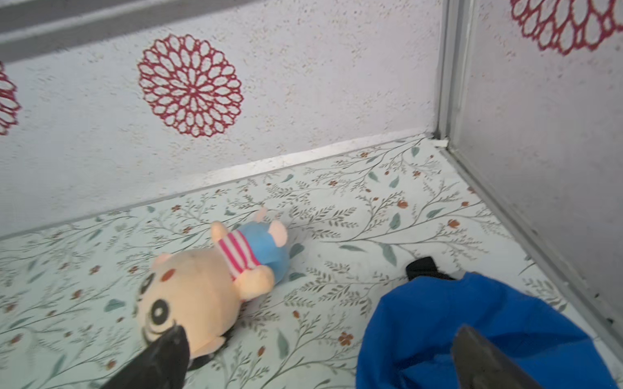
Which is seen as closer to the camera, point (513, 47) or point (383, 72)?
point (513, 47)

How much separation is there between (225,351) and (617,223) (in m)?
0.450

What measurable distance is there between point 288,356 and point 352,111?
433 millimetres

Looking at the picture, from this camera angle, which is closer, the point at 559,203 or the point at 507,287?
the point at 507,287

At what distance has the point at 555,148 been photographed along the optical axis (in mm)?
339

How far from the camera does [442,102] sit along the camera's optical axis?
540 mm

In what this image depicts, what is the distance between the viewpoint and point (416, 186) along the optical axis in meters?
0.453

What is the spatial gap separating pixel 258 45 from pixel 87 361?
1.593ft

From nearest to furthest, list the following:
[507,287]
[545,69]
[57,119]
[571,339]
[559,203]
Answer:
[571,339], [507,287], [545,69], [559,203], [57,119]

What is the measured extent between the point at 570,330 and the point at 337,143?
1.514ft

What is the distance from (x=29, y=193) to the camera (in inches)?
22.95

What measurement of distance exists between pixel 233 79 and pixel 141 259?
328 mm

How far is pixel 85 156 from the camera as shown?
1.833 ft

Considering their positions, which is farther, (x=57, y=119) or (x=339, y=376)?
(x=57, y=119)

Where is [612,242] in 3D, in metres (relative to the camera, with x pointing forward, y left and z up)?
(0.291, -0.334, -0.050)

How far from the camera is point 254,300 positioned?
358 millimetres

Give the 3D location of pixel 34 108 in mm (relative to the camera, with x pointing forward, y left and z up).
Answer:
(496, 485, 141)

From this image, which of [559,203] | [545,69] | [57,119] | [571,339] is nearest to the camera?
[571,339]

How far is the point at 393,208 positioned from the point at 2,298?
0.630 metres

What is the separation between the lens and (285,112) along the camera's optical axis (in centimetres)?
55.5

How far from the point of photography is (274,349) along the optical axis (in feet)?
1.019

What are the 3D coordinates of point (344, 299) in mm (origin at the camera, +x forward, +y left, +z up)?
(335, -41, -119)

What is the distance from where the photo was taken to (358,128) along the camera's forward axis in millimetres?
588
